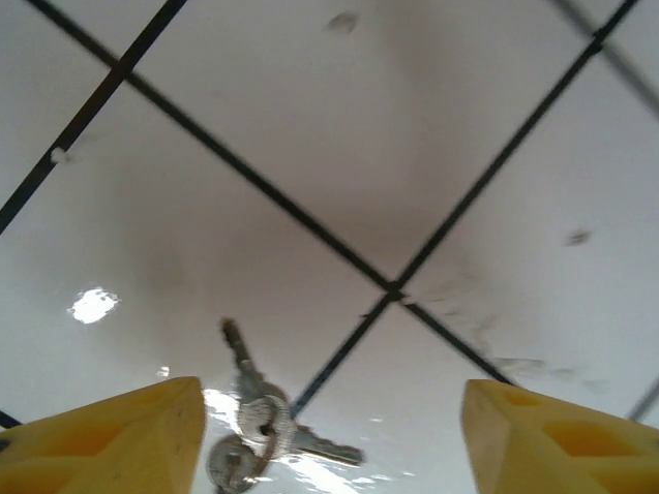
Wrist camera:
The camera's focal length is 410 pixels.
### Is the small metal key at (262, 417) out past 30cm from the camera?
No

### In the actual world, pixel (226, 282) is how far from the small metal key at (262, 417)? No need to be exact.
4cm

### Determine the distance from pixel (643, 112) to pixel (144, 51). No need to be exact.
15cm

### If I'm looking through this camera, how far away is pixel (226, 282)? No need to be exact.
12cm

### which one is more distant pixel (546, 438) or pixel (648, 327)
Pixel (648, 327)

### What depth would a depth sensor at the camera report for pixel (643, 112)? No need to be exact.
13cm

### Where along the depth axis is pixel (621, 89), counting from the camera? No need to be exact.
13cm

